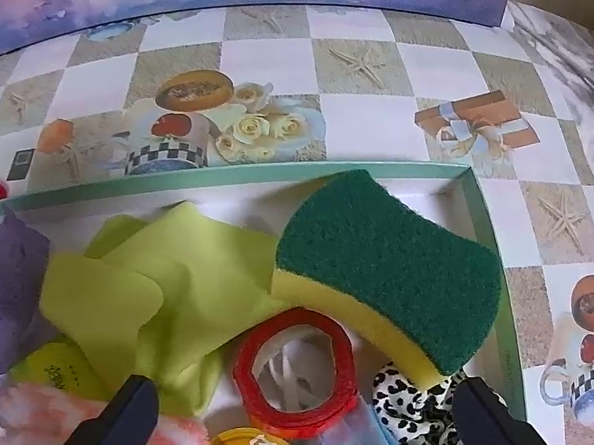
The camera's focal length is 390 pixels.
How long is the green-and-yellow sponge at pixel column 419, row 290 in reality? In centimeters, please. 9.6 centimeters
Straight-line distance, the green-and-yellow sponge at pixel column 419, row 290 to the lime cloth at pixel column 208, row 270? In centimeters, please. 9.3 centimeters
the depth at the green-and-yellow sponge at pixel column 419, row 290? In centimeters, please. 15.2 centimeters
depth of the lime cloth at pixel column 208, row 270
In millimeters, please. 173 millimeters
